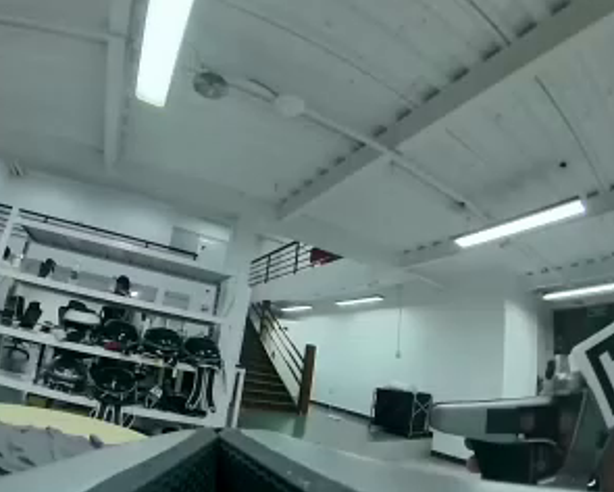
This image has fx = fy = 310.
* **further back: the surface at (192, 161) or the surface at (161, 426):** the surface at (192, 161)
* **measured depth of the surface at (113, 334):** 6 ft
* **the surface at (140, 401) distance from lens:** 6 ft
* **distance from the surface at (192, 161) to the surface at (140, 401):** 7 ft
